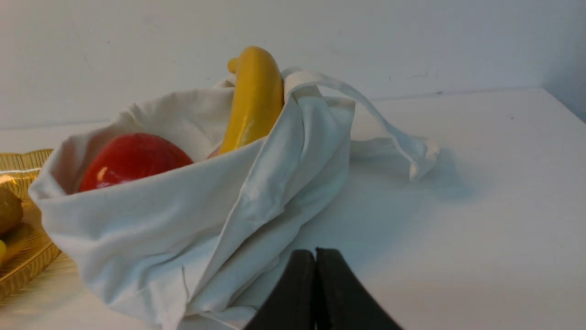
[request] Looking at this photo, what's the depth of the bag located at (182, 220)?
a: 248 mm
b: 156 mm
[reply] a
[request] is the spot at pixel (427, 91) closer than 370 mm to the camera
a: Yes
b: No
[reply] b
[request] Are the camera and the spot at pixel (344, 199) separated by more than 300 mm?
a: Yes
b: No
[reply] a
[request] How far does the camera sit from the spot at pixel (122, 284)?
a: 262 mm
b: 988 mm
c: 509 mm
[reply] a
